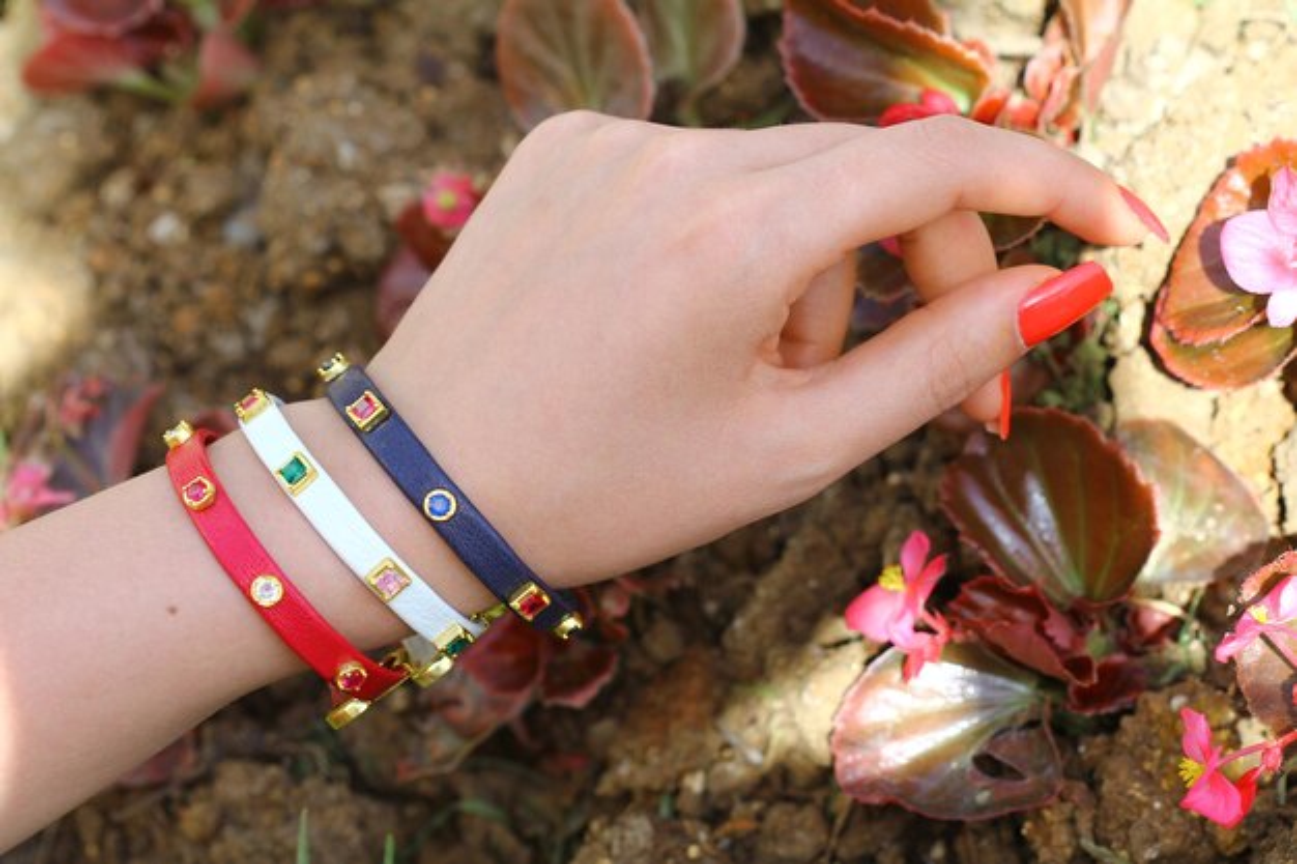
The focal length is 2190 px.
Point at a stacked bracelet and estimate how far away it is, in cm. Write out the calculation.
Location: (272, 583)
Edges: (164, 436), (367, 707)
Size in the image = sqrt((367 - 164)^2 + (707 - 436)^2) = 339 px
Physical size: about 6.0 cm
Distance from the camera = focal length * physical size / size in the image = 2190 * 6.0 / 339 = 38.8 cm
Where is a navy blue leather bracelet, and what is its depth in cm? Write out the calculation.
Location: (444, 500)
Edges: (322, 365), (566, 637)
Size in the image = sqrt((566 - 322)^2 + (637 - 365)^2) = 365 px
Physical size: about 6.3 cm
Distance from the camera = focal length * physical size / size in the image = 2190 * 6.3 / 365 = 37.8 cm
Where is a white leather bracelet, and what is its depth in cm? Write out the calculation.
Location: (357, 541)
Edges: (241, 400), (452, 664)
Size in the image = sqrt((452 - 241)^2 + (664 - 400)^2) = 338 px
Physical size: about 5.9 cm
Distance from the camera = focal length * physical size / size in the image = 2190 * 5.9 / 338 = 38.2 cm
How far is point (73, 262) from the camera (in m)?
0.562
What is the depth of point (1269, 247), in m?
0.406
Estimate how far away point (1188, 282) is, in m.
0.424
